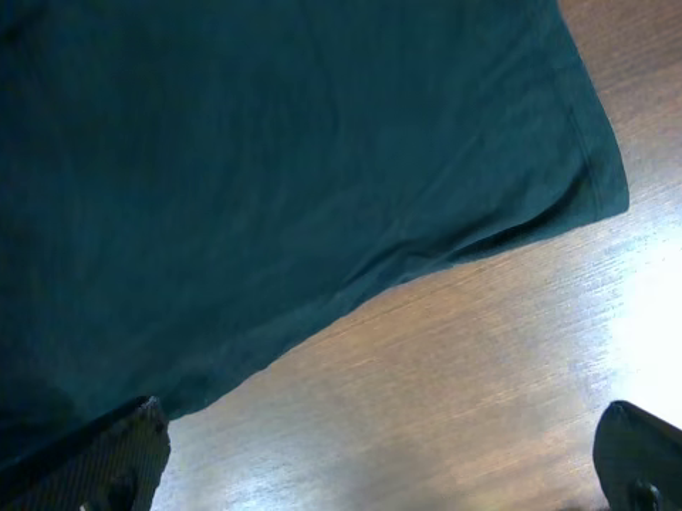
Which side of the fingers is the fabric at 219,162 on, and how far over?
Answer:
13.0 centimetres left
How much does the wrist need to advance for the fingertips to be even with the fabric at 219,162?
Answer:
29.0 centimetres
